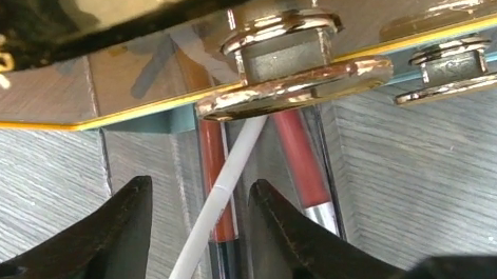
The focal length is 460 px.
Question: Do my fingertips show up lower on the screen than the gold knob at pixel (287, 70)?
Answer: Yep

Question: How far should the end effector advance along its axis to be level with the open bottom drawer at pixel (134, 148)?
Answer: About 63 mm

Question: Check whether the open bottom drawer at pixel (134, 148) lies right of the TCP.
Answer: Nope

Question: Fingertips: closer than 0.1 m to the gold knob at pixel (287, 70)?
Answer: Yep

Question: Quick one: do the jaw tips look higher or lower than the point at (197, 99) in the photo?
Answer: Lower

